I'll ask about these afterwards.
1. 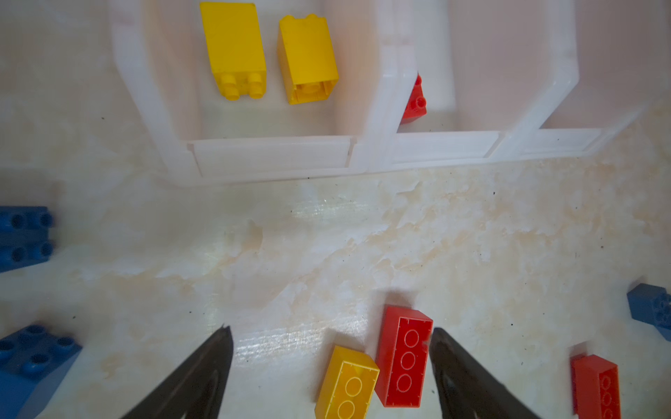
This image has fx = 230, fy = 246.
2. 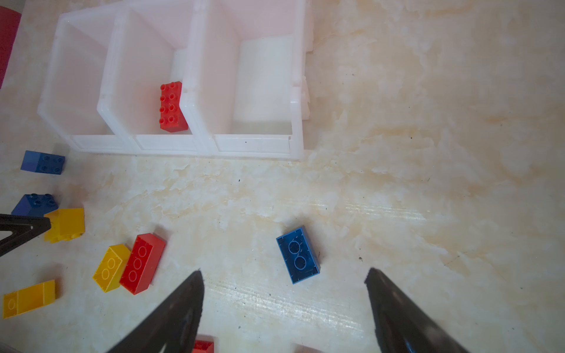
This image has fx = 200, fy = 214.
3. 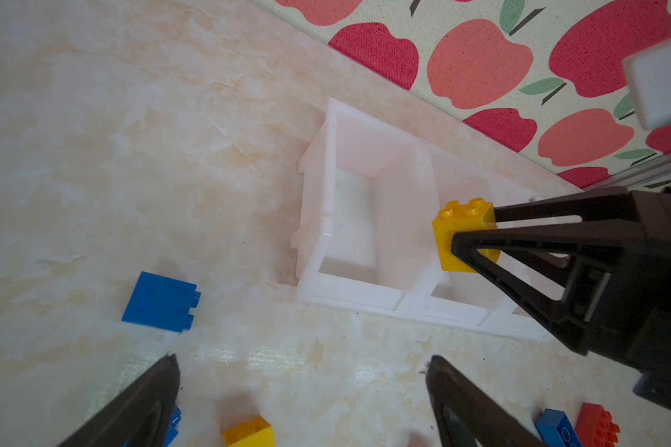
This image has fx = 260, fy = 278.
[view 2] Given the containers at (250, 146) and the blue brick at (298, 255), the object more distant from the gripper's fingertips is the containers.
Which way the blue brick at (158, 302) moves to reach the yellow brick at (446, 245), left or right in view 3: right.
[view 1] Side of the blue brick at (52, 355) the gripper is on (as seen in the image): right
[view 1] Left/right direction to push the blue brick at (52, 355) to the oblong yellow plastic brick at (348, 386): right.
